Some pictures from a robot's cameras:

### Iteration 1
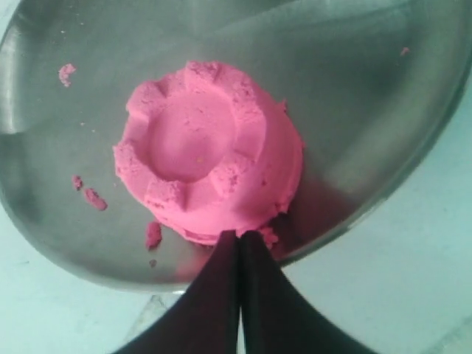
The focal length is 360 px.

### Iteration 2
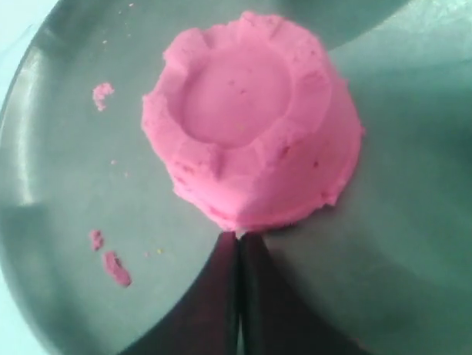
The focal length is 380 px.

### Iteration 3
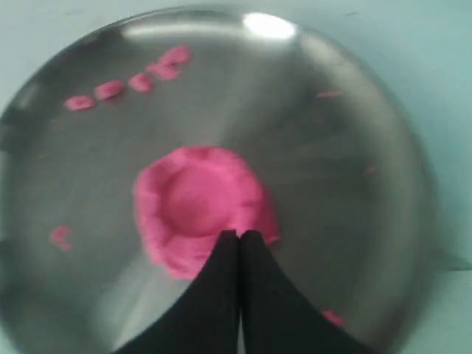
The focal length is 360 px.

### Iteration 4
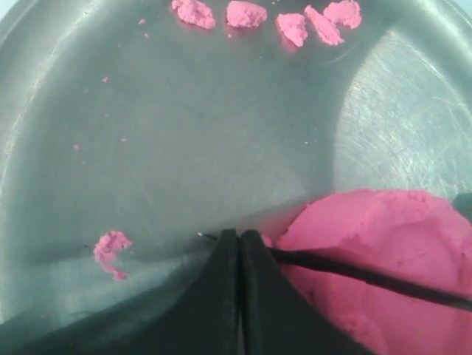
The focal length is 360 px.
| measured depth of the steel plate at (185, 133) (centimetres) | 13.5 |
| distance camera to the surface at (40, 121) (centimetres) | 11.8 |
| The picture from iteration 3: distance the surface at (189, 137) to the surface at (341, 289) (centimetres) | 11.9 |
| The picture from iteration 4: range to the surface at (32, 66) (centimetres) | 12.2 |
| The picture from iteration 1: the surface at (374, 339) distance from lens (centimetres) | 12.0 |
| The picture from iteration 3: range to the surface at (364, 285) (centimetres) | 17.5 |
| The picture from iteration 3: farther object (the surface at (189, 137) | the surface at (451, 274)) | surface at (189, 137) |
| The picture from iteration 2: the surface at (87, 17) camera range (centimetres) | 19.0 |
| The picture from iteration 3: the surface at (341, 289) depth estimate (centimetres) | 17.5 |
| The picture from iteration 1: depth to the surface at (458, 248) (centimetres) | 12.1 |
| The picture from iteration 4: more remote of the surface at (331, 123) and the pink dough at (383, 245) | surface at (331, 123) |
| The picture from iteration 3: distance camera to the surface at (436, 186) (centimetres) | 19.3 |
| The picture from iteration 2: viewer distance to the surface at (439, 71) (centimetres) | 12.2 |
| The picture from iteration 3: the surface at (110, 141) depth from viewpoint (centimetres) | 22.8 |
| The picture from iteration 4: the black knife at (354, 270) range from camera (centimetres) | 11.3 |
